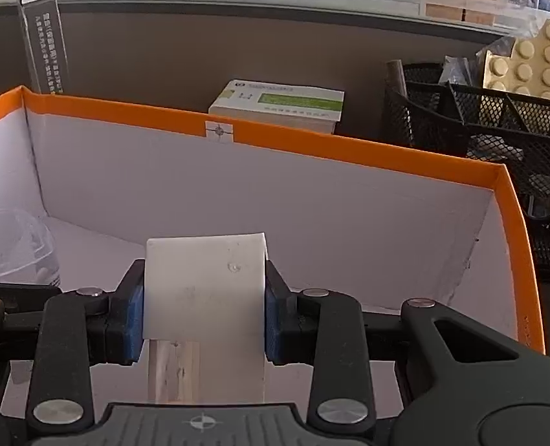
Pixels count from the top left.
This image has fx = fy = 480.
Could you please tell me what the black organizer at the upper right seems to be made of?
It seems to be made of metal mesh.
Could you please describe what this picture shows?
A dark gripper holds a white block in front of the inside of a pale, orange-edged box, with a small carton and a black mesh organizer behind it.
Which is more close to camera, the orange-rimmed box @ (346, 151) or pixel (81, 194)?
The orange-rimmed box @ (346, 151).
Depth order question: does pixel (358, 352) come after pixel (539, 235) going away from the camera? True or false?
False.
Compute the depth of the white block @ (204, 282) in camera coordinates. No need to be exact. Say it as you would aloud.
Twelve centimetres.
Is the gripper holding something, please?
Yes, it is.
